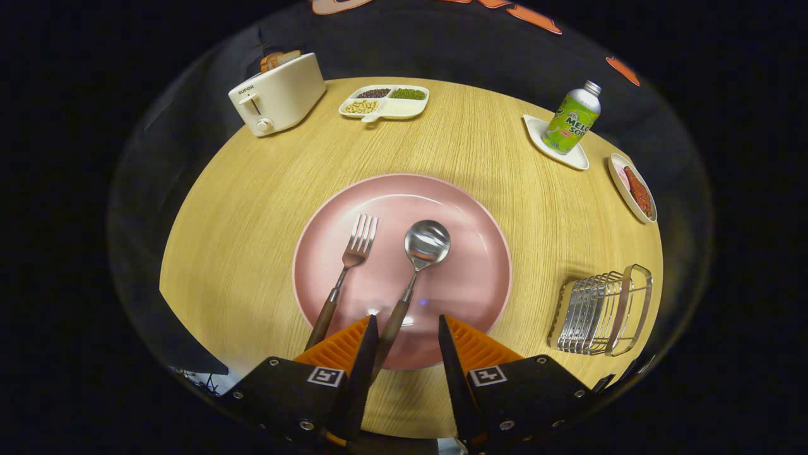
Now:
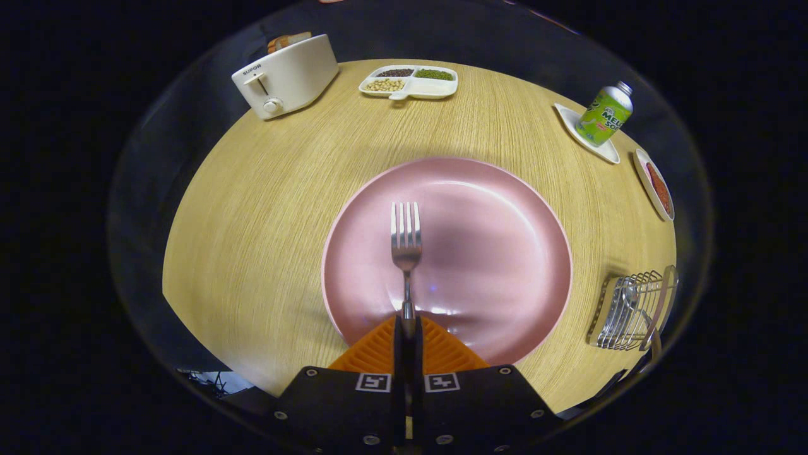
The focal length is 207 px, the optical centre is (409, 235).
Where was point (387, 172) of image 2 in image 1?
[348, 189]
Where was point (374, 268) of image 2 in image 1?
[335, 266]
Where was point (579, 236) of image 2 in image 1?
[531, 241]
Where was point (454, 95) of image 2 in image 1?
[422, 114]
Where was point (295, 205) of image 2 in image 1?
[279, 215]
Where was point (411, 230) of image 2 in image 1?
[367, 236]
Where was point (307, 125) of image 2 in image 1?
[293, 144]
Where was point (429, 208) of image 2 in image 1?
[385, 217]
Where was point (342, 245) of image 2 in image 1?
[311, 247]
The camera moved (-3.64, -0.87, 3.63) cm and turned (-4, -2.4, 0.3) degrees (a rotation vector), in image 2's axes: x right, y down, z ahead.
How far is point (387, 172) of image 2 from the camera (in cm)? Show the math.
Same point in image 1: (348, 189)
Lens distortion: too large to triangulate
Depth: about 16.4 cm
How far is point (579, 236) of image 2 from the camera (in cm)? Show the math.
Same point in image 1: (531, 241)
Lens distortion: too large to triangulate
Depth: about 17.4 cm
